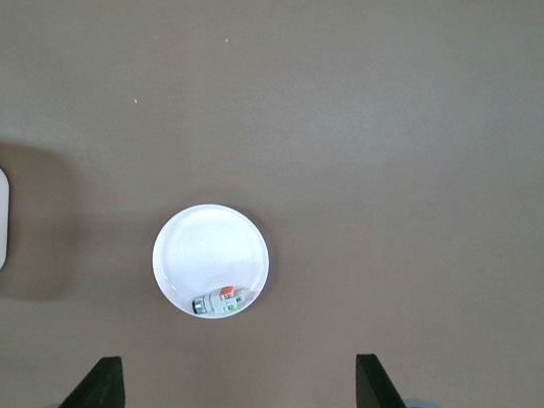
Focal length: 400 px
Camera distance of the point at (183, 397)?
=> Approx. 660mm.
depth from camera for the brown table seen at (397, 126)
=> Approx. 608mm.
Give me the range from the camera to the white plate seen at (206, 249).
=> Approx. 630mm.
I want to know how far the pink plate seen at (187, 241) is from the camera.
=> Approx. 628mm.
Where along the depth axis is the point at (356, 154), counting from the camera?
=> Approx. 613mm.
